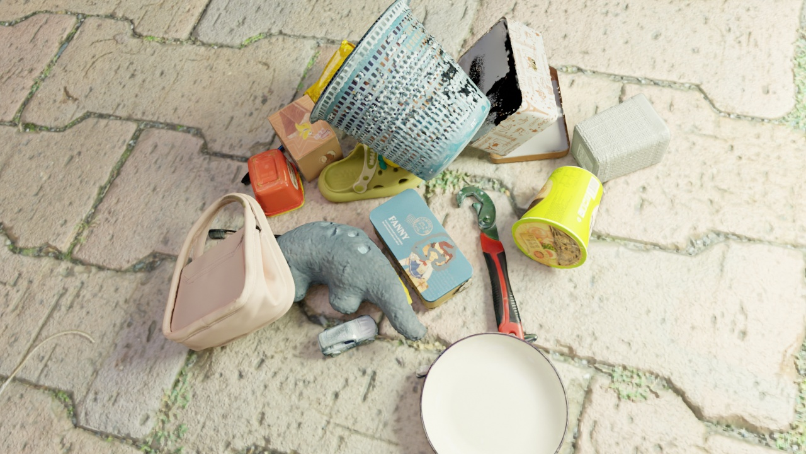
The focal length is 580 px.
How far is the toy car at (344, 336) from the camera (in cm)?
84.6
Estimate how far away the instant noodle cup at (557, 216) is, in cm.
84.5
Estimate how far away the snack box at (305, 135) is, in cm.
96.4
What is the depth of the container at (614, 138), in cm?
88.7
